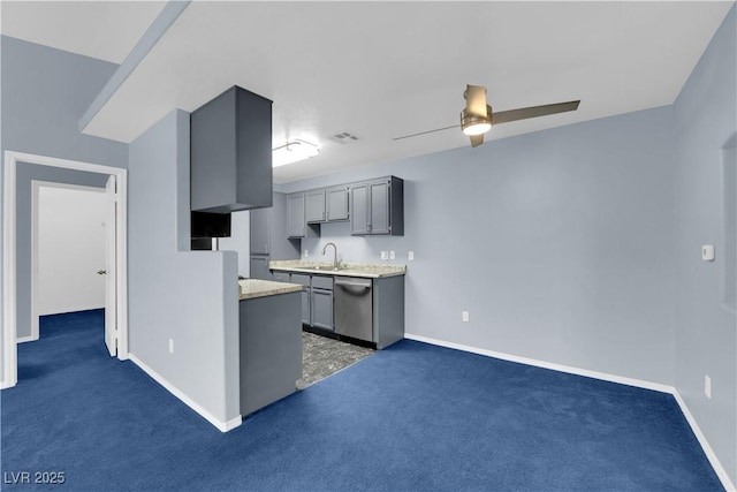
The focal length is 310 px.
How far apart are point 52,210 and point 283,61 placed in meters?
6.68

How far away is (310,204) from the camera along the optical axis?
16.8 ft

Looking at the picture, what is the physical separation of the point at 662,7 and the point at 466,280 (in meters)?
2.74

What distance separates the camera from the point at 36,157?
2908 millimetres

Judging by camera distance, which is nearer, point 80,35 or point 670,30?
point 670,30

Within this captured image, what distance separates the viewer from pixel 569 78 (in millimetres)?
2209

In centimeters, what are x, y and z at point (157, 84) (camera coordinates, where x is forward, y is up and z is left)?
(217, 111, 146)

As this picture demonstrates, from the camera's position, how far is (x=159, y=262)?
2836mm

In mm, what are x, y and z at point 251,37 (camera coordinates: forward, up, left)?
(1702, 1126, 632)

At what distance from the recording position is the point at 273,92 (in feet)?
7.69

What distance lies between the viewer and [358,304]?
156 inches

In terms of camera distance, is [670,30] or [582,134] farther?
[582,134]

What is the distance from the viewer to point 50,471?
1.76 meters

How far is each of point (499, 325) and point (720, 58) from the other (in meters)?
2.67

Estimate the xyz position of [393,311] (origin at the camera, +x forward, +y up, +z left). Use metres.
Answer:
(4.08, -0.85, -0.32)

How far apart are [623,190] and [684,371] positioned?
59.6 inches

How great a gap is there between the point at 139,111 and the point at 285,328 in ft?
7.10

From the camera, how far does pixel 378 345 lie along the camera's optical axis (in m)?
3.81

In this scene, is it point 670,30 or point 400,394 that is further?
point 400,394

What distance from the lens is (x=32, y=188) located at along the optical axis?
4176 mm

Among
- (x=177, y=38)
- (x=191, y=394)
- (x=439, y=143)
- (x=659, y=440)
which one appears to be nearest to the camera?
(x=177, y=38)

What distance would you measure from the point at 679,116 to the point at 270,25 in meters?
3.03

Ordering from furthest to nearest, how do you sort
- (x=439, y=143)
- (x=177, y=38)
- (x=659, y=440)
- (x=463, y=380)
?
(x=439, y=143)
(x=463, y=380)
(x=659, y=440)
(x=177, y=38)
